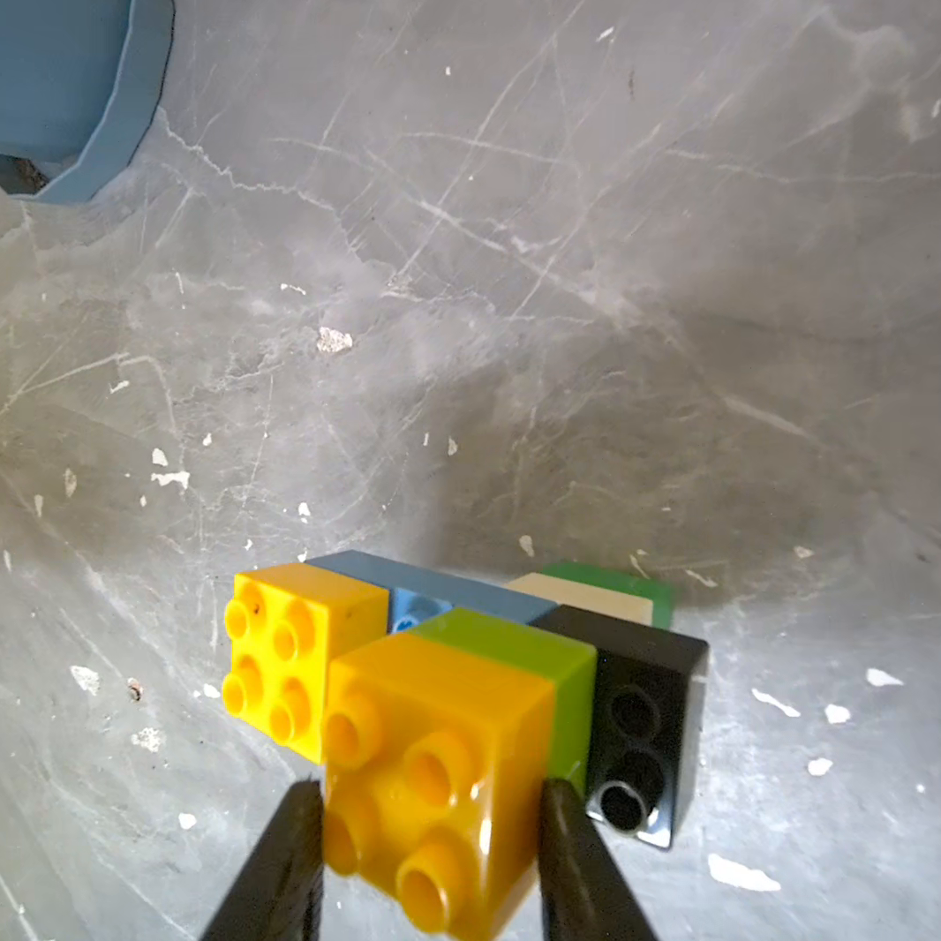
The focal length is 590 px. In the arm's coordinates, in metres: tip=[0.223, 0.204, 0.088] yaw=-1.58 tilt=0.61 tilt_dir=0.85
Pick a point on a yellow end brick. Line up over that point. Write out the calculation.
Yellow end brick: pixel (434, 749)
Where the gripper would land: (427, 811)
Offset right in the image ~ 0.009 m
Offset up in the image ~ 0.020 m
Image right, in the arm's axes = (cos(yaw), sin(yaw)) = (cos(-1.58), sin(-1.58)) = (-0.009, -1.000)
Image up, in the arm's axes = (-sin(yaw), cos(yaw)) = (1.000, -0.009)
Move = offset right * image right + offset up * image up = 0.009 * (-0.009, -1.000) + 0.020 * (1.000, -0.009) = (0.020, -0.009) m
Target = tip + move = (0.223, 0.204) + (0.020, -0.009) = (0.243, 0.195) m
Distance to move = sqrt(0.020**2 + (-0.009)**2) = 0.022 m
Lined up to begin with (within 0.02 m)? 0.022 >= 0.02, so no
